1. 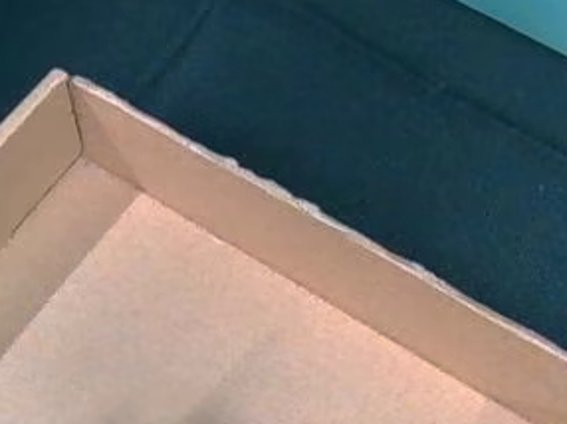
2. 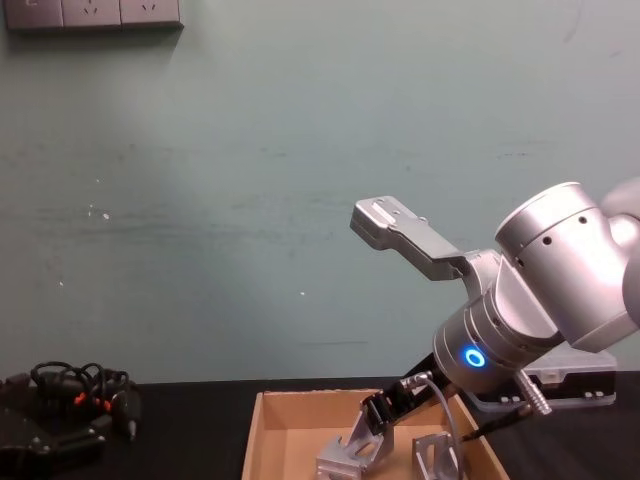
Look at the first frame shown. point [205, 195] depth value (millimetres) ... 229
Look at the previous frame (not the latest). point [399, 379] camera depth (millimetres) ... 231
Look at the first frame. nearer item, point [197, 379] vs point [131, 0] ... point [197, 379]
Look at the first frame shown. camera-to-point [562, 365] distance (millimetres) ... 203
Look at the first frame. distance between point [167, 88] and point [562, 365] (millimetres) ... 153
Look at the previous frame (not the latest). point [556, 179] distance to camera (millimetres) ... 273
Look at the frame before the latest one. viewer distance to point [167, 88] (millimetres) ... 269
